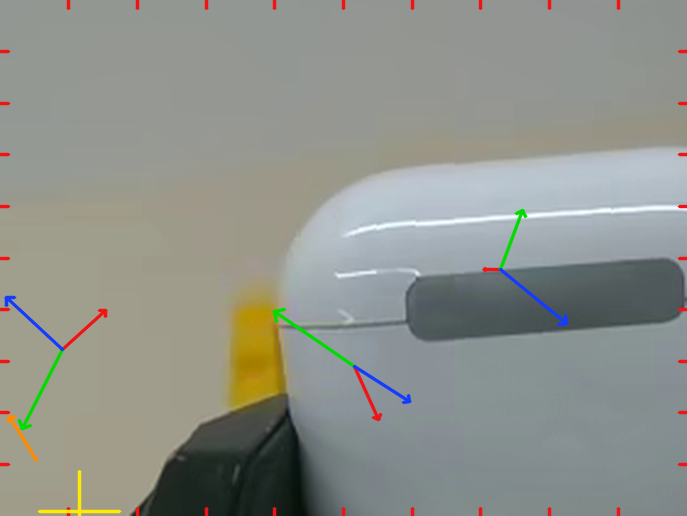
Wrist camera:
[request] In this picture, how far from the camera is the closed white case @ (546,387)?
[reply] 8.1 cm
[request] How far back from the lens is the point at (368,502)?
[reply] 8.8 cm
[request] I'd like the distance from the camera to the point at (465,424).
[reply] 8.4 cm
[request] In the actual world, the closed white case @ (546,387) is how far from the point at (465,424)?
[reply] 0.8 cm
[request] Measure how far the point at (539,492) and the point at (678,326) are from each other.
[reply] 1.9 cm
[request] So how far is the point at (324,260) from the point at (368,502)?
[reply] 2.3 cm
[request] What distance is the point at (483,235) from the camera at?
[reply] 8.2 cm
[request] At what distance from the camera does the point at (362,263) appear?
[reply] 8.3 cm
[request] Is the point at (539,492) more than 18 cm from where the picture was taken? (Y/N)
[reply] N
